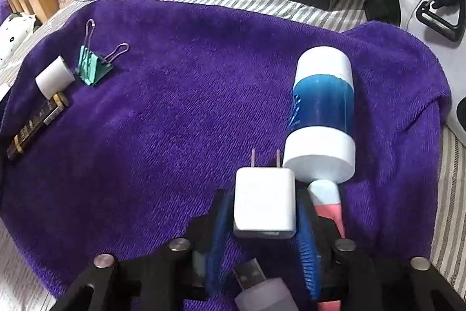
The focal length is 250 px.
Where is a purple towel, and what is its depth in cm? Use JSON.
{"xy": [143, 147], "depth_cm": 14.5}
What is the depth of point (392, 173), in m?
0.130
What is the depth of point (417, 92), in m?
0.130
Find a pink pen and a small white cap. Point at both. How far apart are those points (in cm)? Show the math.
Pink pen: at (324, 191), depth ~ 11.8 cm
Small white cap: at (317, 152), depth ~ 10.6 cm
Difference in the image plane ~ 2.1 cm
Depth difference = 11.8 - 10.6 = 1.2 cm
Straight-line distance = sqrt(difference in the image plane**2 + depth difference**2) = sqrt(2.1**2 + 1.2**2) = 2.4 cm
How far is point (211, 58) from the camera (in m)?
0.184
